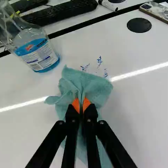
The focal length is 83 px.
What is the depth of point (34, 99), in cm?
28.2
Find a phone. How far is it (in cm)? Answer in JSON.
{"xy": [162, 13], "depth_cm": 31.5}
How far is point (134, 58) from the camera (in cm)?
27.8
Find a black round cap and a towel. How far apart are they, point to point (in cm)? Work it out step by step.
Black round cap: at (139, 25), depth ≈ 32.3 cm
Towel: at (87, 84), depth ≈ 15.8 cm
Gap in the image plane ≈ 32.4 cm
Depth gap = 32.3 - 15.8 = 16.5 cm
Straight-line distance = √(gap in the image plane² + depth gap²) = √(32.4² + 16.5²) = 36.4 cm
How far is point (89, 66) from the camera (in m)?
0.296
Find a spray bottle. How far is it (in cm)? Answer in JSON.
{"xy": [39, 52], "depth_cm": 24.3}
